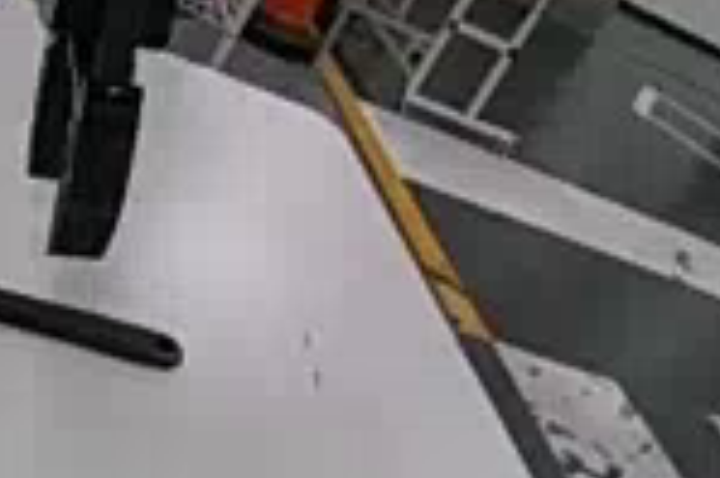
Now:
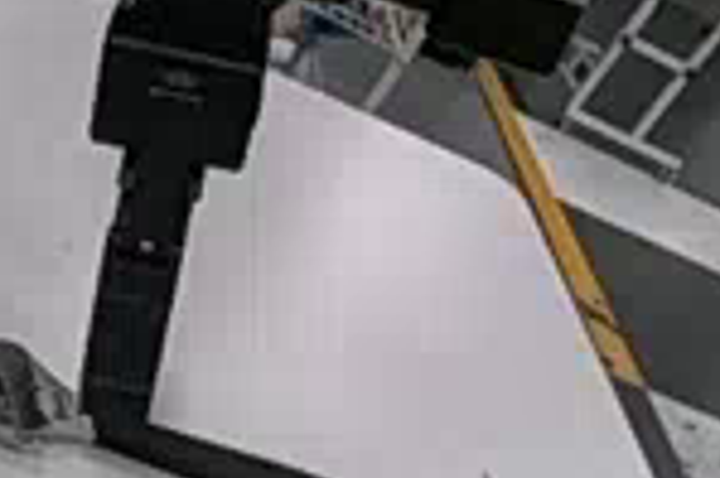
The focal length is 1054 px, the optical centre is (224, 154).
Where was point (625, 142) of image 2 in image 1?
[461, 121]
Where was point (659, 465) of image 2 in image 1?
[501, 400]
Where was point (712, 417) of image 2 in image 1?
[553, 361]
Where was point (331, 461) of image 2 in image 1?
[167, 322]
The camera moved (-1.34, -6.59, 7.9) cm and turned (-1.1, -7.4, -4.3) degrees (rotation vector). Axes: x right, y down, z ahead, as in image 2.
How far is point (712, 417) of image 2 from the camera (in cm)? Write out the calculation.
Match in image 1: (553, 361)
Lens distortion: small
Corrected for the turn = (553, 361) rotated by (1.1, 7.4, 4.3) degrees = (691, 380)
Disparity in y = 380 - 417 = -37 px
Pixels from centre = 380 - 154 = 226 px
Depth = (focal length × move down - pixels from centre × move ahead) / disparity = (1054 × (-6.59) - 226 × 7.9) / (-37) = (-6945.86 - 1785.4) / (-37) = -8731.26 / (-37) = 236.0 cm
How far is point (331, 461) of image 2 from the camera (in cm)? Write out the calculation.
Match in image 1: (167, 322)
Lens distortion: small
Corrected for the turn = (167, 322) rotated by (1.1, 7.4, 4.3) degrees = (292, 302)
Disparity in y = 302 - 461 = -159 px
Pixels from centre = 302 - 154 = 148 px
Depth = (focal length × move down - pixels from centre × move ahead) / disparity = (1054 × (-6.59) - 148 × 7.9) / (-159) = (-6945.86 - 1169.2) / (-159) = -8115.06 / (-159) = 51.0 cm
